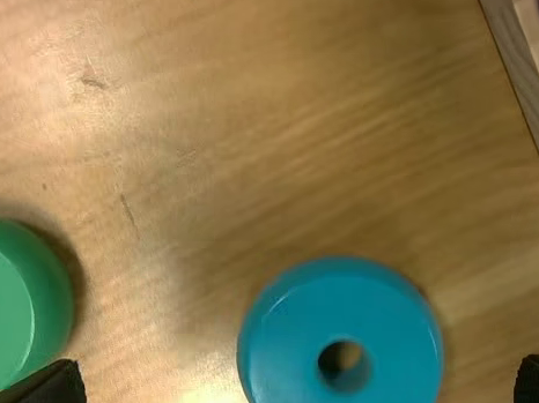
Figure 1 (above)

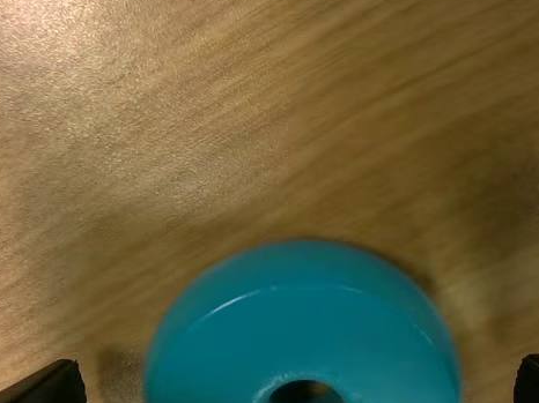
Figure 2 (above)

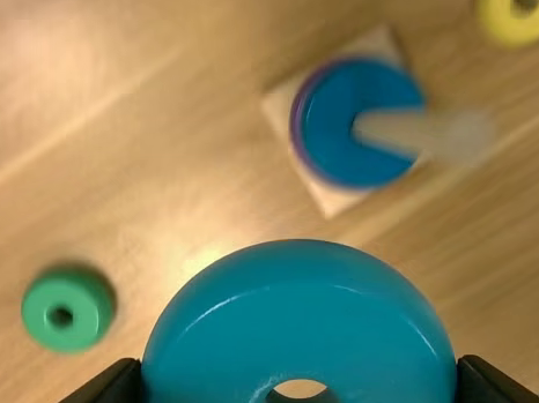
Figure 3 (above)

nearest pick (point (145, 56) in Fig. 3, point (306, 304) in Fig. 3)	point (306, 304) in Fig. 3
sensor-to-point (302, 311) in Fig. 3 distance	8.2 cm
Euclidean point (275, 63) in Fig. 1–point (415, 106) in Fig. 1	4.7 cm
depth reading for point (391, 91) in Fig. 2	8.8 cm
